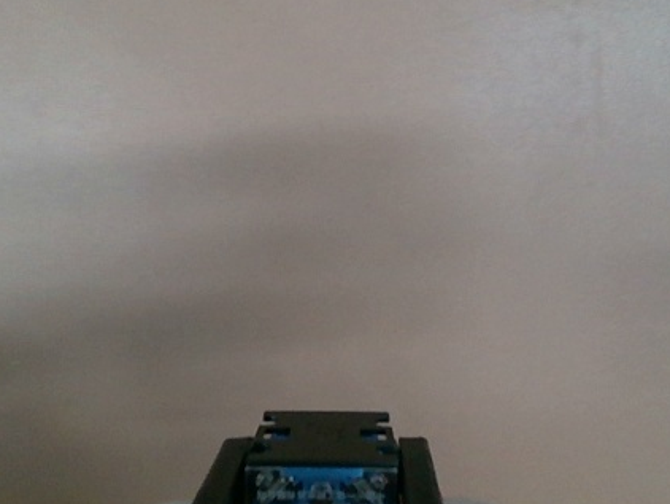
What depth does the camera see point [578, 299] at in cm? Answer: In this image, the depth of point [578, 299] is roughly 36.1 centimetres.
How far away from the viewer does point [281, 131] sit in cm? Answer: Point [281, 131] is at a depth of 36.1 centimetres.
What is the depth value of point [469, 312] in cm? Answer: From the viewpoint of this photo, point [469, 312] is 37.2 centimetres away.
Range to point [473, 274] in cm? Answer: The z-distance from the camera to point [473, 274] is 36.6 centimetres.
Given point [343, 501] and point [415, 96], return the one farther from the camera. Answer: Out of point [343, 501] and point [415, 96], the one further from the camera is point [415, 96].
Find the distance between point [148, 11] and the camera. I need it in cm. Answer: The distance from the camera to point [148, 11] is 35.5 centimetres.
